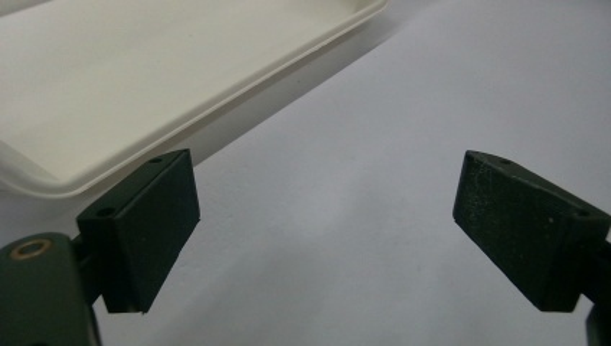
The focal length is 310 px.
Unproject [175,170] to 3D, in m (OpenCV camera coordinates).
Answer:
(-0.036, -0.001, 0.086)

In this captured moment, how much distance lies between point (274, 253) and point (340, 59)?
14.1 centimetres

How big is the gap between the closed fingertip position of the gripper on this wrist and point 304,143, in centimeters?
6.5

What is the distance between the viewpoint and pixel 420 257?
0.14 meters

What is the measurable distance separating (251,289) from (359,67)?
156mm

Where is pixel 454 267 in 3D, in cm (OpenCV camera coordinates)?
(6.5, 4.1, 13.7)

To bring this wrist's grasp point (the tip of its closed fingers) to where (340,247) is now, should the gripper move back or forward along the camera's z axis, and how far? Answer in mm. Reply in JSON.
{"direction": "forward", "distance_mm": 32}

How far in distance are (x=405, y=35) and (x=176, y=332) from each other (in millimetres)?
235

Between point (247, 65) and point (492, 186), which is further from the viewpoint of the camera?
point (247, 65)

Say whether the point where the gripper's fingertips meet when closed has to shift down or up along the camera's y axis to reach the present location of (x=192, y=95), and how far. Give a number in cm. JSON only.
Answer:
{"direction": "up", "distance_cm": 4.1}

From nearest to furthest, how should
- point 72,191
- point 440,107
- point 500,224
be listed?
point 500,224 < point 72,191 < point 440,107

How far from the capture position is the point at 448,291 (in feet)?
0.43

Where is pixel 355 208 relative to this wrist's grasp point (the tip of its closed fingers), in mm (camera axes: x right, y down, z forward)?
(19, 21, 43)

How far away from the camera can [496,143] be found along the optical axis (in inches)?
7.02

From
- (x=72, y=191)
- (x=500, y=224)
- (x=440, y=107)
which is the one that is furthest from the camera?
(x=440, y=107)

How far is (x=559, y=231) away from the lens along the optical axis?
6.6 cm

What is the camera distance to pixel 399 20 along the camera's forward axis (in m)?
0.24

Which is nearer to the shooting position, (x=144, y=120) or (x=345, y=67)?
(x=144, y=120)

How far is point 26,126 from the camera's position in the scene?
0.17 meters

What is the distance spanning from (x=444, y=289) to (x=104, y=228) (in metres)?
0.13

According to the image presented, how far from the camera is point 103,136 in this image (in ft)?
0.55

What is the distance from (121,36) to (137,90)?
5.8cm

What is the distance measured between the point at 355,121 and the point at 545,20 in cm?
20.7

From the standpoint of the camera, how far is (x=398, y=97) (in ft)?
0.64

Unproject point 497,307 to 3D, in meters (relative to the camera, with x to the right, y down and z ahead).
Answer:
(0.079, 0.056, 0.128)

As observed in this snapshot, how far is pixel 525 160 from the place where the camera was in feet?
0.56

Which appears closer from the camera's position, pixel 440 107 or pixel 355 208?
pixel 355 208
